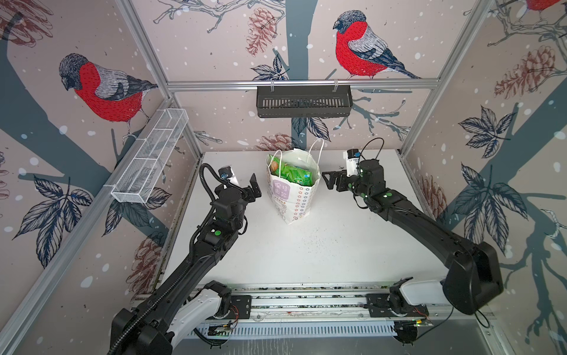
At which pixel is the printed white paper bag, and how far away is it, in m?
(292, 184), 0.778 m
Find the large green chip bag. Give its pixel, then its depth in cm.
(277, 167), 84.5 cm
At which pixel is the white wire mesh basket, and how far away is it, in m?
(136, 183), 0.709 m
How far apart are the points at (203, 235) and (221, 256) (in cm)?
6.8
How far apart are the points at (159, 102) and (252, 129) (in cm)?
43.2
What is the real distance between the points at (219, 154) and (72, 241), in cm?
77.3
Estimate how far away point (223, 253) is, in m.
0.543
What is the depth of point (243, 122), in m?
1.122
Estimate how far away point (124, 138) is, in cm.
74.1
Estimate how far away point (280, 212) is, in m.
0.926
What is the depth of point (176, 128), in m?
0.833
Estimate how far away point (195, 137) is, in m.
1.180
